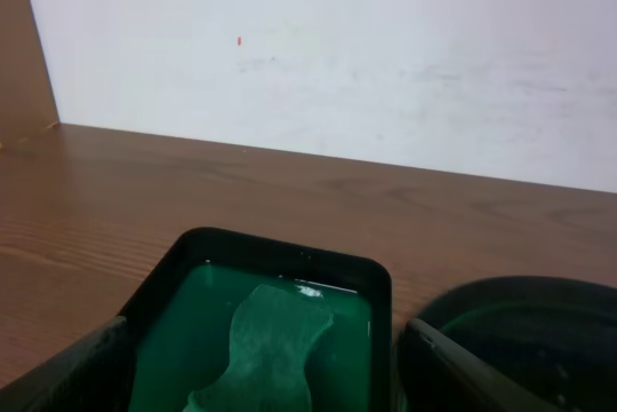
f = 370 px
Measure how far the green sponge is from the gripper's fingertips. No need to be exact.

About 0.19 m

